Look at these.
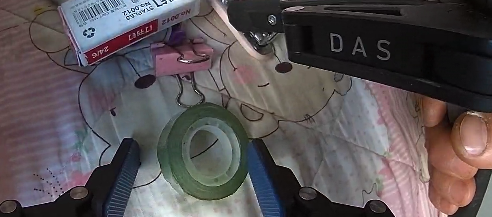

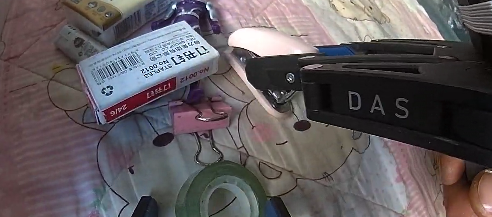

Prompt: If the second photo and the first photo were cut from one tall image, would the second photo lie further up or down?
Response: up

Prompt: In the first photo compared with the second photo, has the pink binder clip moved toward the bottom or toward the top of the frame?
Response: toward the top

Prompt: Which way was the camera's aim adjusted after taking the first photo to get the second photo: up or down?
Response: up

